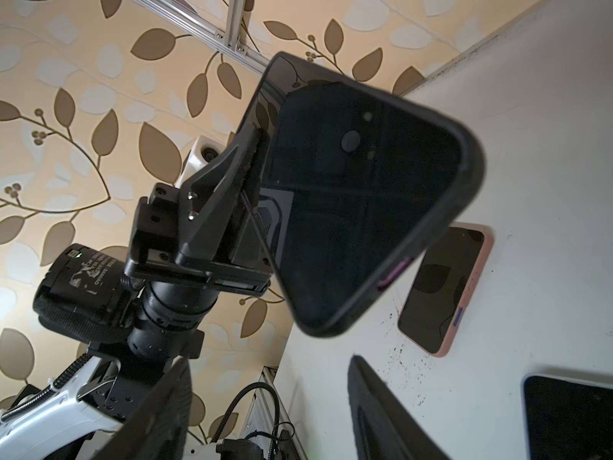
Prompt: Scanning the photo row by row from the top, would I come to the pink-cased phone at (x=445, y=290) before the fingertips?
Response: Yes.

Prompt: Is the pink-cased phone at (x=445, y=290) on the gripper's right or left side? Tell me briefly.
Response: The answer is right.

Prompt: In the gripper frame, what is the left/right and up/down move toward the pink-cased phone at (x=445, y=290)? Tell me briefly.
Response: Go 21.7 cm right and 12.3 cm down.

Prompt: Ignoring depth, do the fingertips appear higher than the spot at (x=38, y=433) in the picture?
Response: Yes.

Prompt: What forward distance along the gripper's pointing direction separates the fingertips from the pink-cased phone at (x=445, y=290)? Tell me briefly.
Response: The pink-cased phone at (x=445, y=290) is 18.4 cm ahead.

